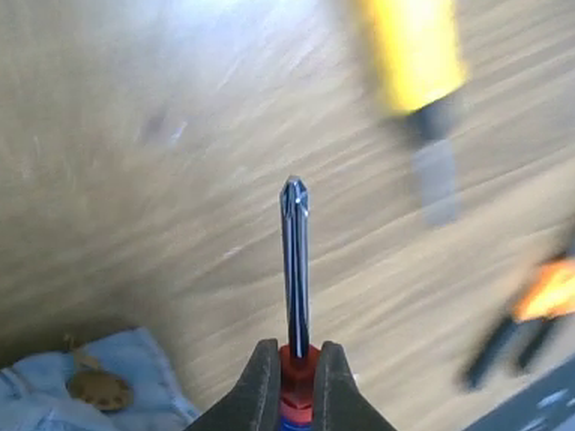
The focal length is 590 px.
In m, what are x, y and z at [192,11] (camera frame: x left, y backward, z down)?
(0.021, -0.140, -0.046)

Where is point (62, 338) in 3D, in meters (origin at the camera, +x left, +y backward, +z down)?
(0.064, -0.170, 0.035)

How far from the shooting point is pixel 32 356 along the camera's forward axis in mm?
165

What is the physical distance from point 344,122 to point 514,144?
0.301ft

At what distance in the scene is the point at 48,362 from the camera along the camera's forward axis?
157mm

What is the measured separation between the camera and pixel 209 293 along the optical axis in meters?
0.191

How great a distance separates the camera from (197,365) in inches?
8.16

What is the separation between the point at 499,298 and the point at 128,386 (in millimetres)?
217

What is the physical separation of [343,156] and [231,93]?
0.048 meters

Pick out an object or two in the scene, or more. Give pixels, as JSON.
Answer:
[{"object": "screwdriver", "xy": [295, 263]}]

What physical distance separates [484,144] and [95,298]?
151 millimetres

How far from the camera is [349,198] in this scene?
0.663ft

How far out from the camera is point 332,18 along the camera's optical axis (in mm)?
160

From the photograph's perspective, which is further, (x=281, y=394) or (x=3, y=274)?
(x=3, y=274)

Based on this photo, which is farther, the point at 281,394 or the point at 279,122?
the point at 279,122

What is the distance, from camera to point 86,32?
0.131 m

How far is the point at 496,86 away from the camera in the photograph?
21.0 cm

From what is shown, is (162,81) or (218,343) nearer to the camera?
(162,81)
